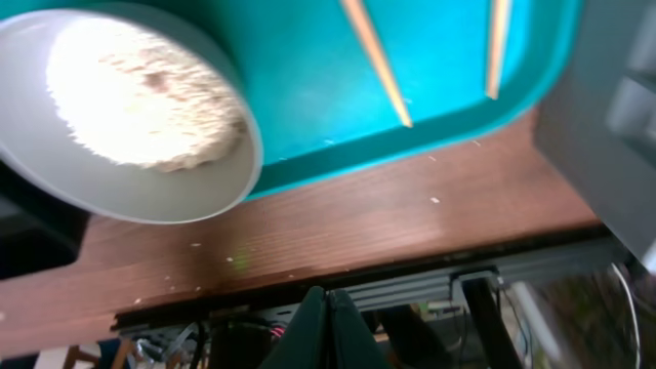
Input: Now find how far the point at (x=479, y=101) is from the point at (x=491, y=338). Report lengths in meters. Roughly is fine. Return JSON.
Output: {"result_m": 0.22}
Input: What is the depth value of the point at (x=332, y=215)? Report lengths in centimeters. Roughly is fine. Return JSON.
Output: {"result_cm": 28}
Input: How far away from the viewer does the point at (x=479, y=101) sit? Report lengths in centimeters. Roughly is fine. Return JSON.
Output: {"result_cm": 20}
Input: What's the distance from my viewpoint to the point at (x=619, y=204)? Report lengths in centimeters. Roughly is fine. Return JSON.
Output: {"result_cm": 17}
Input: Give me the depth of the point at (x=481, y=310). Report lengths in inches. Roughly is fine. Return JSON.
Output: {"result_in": 12}
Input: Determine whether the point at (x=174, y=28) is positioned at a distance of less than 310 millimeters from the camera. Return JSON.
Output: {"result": true}
